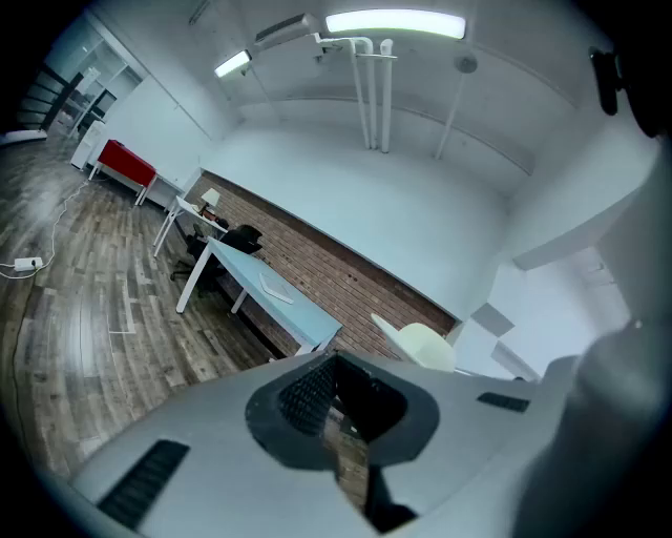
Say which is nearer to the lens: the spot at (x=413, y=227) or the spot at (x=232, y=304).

The spot at (x=413, y=227) is the nearer one.

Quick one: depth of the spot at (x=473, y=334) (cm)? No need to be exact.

109 cm, roughly.

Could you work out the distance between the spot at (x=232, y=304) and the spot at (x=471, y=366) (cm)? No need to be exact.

About 274 cm.

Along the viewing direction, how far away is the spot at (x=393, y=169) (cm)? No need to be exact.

Close to 172 cm.

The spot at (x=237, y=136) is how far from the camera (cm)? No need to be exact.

The depth is 283 cm.

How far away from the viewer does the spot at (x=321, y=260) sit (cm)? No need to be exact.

Its depth is about 177 cm.

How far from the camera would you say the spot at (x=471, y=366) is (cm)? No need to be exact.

I'd say 100 cm.

